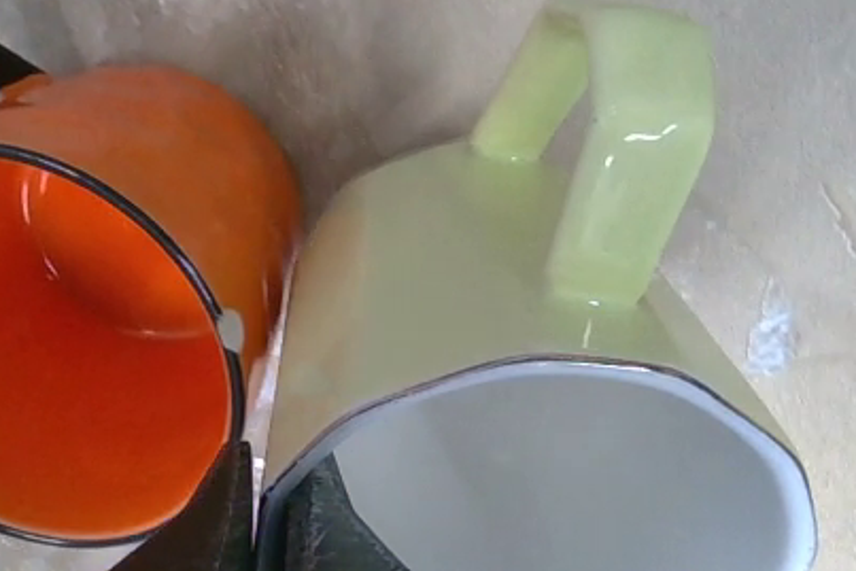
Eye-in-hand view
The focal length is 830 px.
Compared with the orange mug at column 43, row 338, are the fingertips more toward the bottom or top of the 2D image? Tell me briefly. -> The fingertips are closer to the bottom edge than the orange mug at column 43, row 338.
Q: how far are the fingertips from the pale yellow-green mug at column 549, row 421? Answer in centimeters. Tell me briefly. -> The gap is 5.7cm.
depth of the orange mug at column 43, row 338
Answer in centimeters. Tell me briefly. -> About 21.4cm from the camera.
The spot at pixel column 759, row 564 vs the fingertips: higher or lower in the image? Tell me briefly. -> In the image, the spot at pixel column 759, row 564 appears lower than the fingertips.
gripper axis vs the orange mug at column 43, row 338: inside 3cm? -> No.
